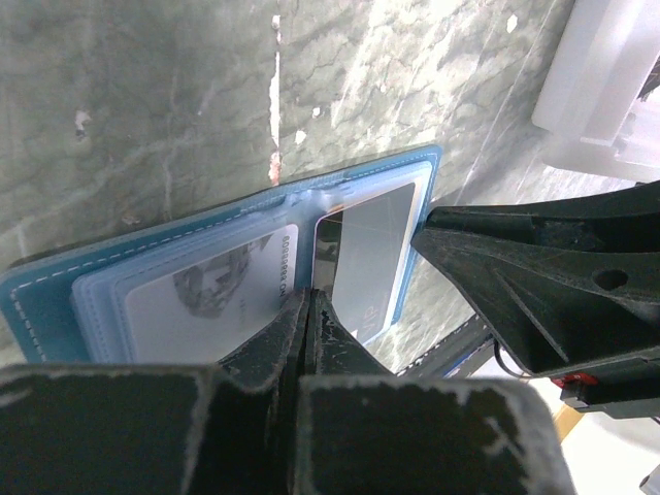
1. Tell me by how much point <559, 192> is farther from the camera than the grey card at <366, 263>. Report lengths in cm. Round it. Leave out the unit.
16
2. Now find how far the whitish card at <206, 294> is from the grey card at <366, 263>. Report lengths in cm. Round it. Leave out the unit.
8
3. Compute the depth of the card holder at <41, 299> in camera coordinates. Report lengths in cm. Round it. Leave out the unit.
9
